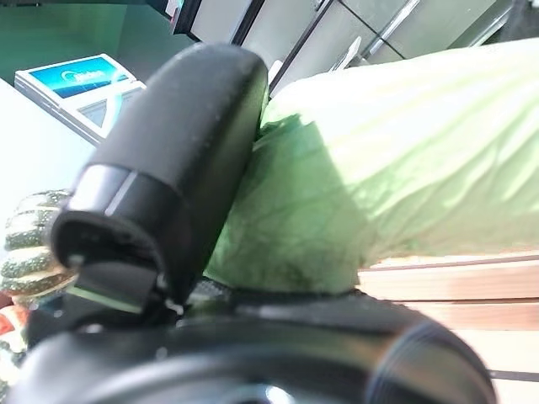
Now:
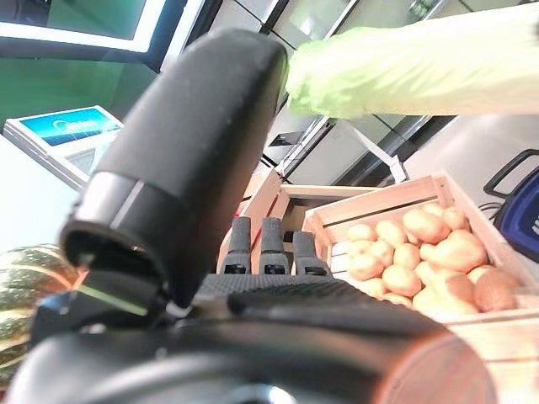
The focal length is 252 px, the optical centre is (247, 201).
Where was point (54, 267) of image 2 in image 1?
hidden
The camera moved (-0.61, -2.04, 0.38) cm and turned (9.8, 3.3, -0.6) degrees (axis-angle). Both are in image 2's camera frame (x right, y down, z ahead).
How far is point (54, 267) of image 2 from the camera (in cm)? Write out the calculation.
In image 1: hidden, so can't triangulate
Depth ≈ 38.5 cm
